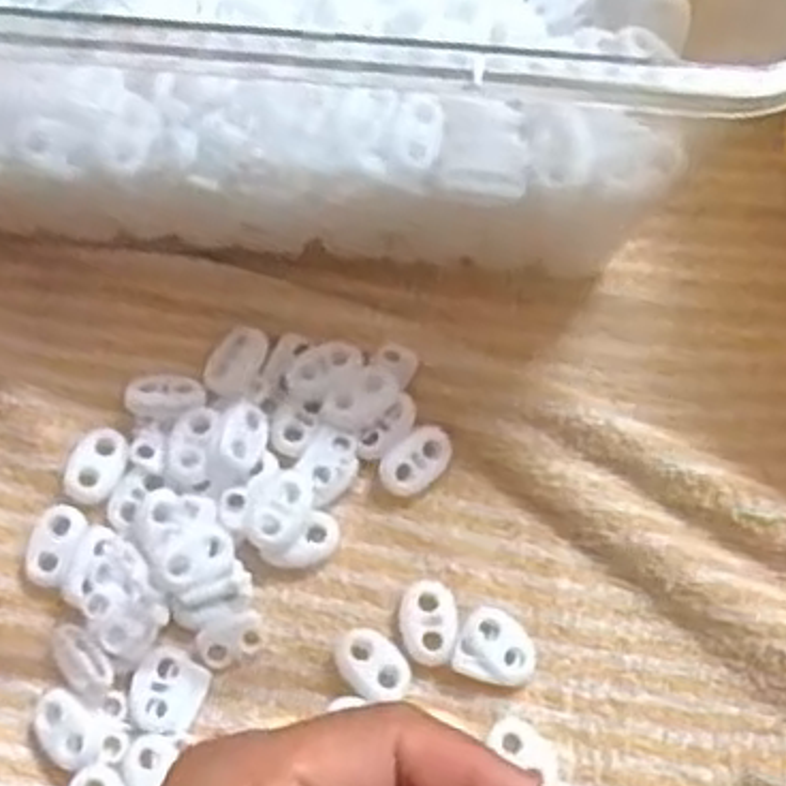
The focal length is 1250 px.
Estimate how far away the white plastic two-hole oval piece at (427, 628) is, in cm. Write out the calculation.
Edges: (427, 579), (427, 667)
Real span ≈ 2.4 cm
Apparent span = 667 - 579 = 88 px
Distance = focal length · real span / apparent span = 1250 · 2.4 / 88 = 34.1 cm
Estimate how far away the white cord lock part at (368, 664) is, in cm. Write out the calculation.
Edges: (335, 664), (410, 665)
Real span ≈ 2.0 cm
Apparent span = √((410 - 335)² + (665 - 664)²) = 75 px
Distance = focal length · real span / apparent span = 1250 · 2.0 / 75 = 33.3 cm
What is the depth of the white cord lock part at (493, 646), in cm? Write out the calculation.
Edges: (456, 638), (536, 661)
Real span ≈ 2.2 cm
Apparent span = √((536 - 456)² + (661 - 638)²) = 83 px
Distance = focal length · real span / apparent span = 1250 · 2.2 / 83 = 33.1 cm
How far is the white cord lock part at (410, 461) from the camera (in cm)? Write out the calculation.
Edges: (384, 489), (448, 435)
Real span ≈ 2.4 cm
Apparent span = √((448 - 384)² + (489 - 435)²) = 84 px
Distance = focal length · real span / apparent span = 1250 · 2.4 / 84 = 35.7 cm
